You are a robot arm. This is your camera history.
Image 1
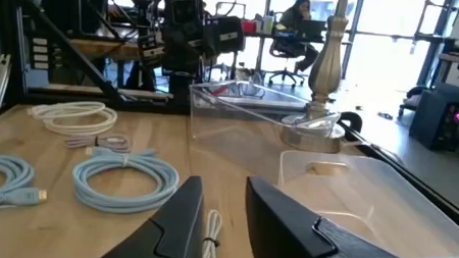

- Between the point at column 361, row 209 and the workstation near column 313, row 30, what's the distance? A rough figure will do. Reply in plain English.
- That's roughly 4.1 meters.
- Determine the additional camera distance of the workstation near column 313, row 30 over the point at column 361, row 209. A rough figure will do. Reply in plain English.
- Around 3.8 meters deeper.
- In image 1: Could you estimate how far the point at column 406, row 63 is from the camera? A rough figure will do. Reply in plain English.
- Its depth is about 4.8 meters.
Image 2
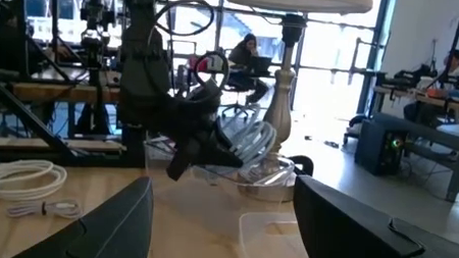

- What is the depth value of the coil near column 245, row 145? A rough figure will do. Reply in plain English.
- Looks like 0.6 meters.
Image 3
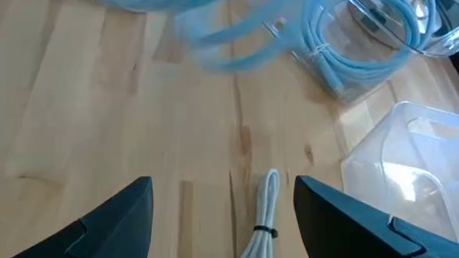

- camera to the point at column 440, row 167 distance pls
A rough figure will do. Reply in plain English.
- 0.4 meters.
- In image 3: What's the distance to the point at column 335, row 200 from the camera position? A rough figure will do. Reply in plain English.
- That's 0.1 meters.
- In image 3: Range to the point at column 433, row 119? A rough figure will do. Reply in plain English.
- About 0.3 meters.
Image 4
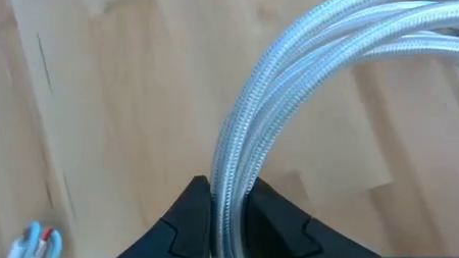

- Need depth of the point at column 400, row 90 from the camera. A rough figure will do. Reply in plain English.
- Depth: 0.2 meters.
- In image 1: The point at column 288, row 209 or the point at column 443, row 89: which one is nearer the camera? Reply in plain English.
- The nearer one is the point at column 288, row 209.
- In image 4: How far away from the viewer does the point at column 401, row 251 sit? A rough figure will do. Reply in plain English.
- 0.2 meters from the camera.
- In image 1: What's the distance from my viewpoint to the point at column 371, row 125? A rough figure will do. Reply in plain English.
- It's roughly 4.1 meters from the lens.
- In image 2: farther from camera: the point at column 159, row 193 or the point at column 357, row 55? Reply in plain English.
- Farther: the point at column 357, row 55
